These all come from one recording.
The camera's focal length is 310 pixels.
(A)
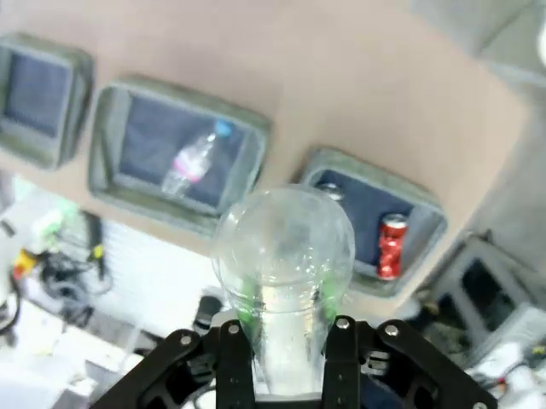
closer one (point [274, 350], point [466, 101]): point [274, 350]
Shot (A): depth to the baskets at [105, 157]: 517 mm
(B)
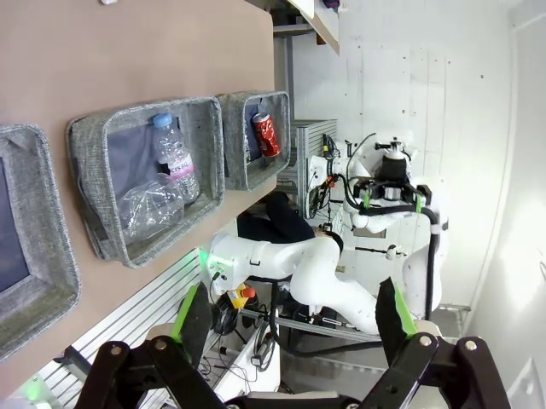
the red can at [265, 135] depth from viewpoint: 853 mm
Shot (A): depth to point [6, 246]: 572 mm
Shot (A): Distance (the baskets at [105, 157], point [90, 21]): 270 mm
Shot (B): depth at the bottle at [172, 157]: 503 mm
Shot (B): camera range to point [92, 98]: 376 mm
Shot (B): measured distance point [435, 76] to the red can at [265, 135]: 2899 mm
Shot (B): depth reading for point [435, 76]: 2824 mm
